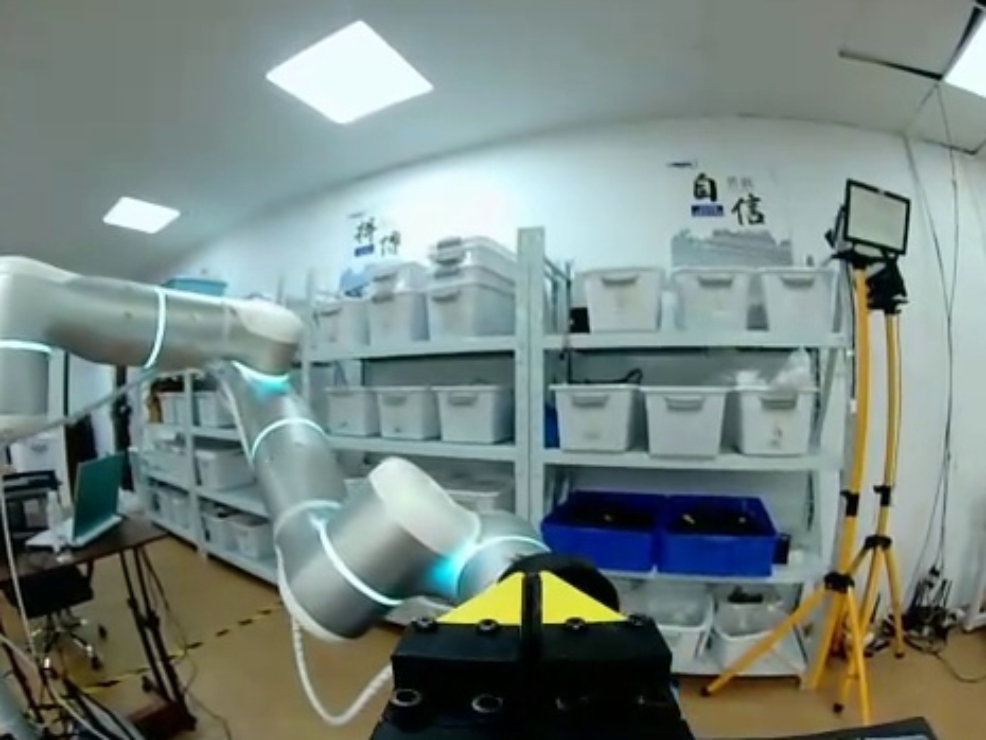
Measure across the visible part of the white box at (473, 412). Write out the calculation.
Actual span ≈ 22.0 cm
Edge pixels: (473, 386), (473, 442)
Apparent span = 442 - 386 = 56 px
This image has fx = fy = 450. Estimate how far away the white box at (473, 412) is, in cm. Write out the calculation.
Distance from the camera = focal length × actual span / apparent span = 450 × 22.0 / 56 = 176.8 cm
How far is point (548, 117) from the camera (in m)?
2.011
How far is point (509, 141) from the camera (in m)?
2.203
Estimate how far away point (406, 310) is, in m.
1.813
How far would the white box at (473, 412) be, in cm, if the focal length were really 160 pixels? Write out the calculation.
Distance from the camera = focal length × actual span / apparent span = 160 × 22.0 / 56 = 62.9 cm
